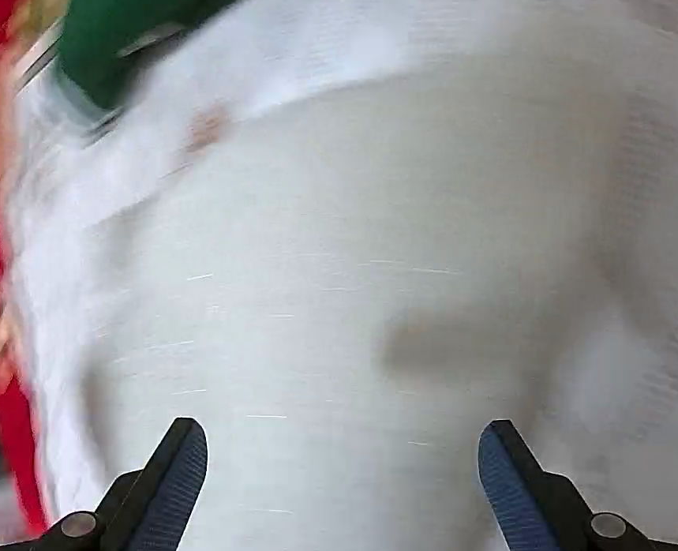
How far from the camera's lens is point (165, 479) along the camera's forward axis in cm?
8.8

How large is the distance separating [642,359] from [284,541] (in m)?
0.15

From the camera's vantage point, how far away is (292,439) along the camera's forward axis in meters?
0.17

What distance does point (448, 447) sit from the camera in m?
0.14

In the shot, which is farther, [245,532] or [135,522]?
[245,532]

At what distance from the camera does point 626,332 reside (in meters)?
0.11

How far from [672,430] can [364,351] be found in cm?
9.5

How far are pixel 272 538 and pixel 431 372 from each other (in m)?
0.11

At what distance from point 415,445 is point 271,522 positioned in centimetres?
7.9

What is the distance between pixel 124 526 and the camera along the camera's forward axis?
0.07 meters

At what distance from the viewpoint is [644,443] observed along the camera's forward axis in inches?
4.15

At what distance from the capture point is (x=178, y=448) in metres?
0.10

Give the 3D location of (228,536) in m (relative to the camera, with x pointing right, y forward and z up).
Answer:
(-0.051, 0.194, -0.118)

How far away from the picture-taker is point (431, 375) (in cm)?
13.7

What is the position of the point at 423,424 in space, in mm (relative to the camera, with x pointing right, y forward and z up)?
(26, 140, -45)

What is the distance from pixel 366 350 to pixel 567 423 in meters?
0.06

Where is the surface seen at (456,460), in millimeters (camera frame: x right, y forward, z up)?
(36, 135, -55)

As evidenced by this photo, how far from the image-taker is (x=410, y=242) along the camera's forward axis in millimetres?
136
